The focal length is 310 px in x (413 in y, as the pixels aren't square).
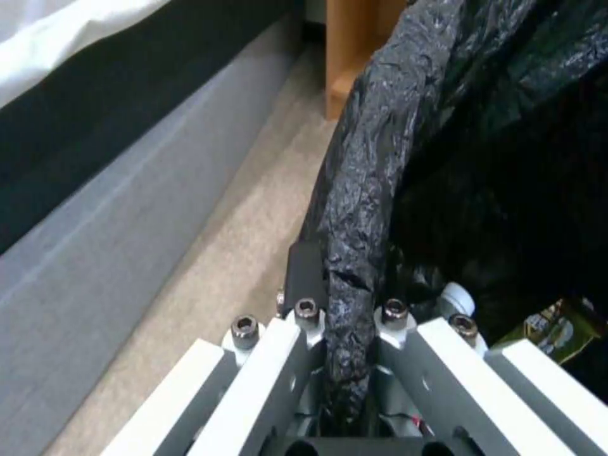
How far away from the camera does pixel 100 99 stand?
37.0 centimetres

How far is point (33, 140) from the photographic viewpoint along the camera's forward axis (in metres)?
0.320

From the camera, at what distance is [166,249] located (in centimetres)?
51.4

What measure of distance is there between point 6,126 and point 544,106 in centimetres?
43.0

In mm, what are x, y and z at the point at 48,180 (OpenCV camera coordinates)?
(-292, -42, 347)

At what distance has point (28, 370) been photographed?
1.170ft

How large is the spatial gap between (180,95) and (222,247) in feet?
0.682

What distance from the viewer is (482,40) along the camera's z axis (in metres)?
0.135

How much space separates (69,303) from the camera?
38.1 cm

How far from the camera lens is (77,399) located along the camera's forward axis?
42.0 cm

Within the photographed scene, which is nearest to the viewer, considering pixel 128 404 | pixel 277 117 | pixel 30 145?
pixel 30 145

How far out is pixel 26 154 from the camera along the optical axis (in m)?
0.318

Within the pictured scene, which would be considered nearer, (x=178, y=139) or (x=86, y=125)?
(x=86, y=125)

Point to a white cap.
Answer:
(457, 297)

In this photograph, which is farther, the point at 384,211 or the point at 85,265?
the point at 85,265

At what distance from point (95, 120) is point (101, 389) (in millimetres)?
284

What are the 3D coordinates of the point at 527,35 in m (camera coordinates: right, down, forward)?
(0.102, -0.068, 0.142)
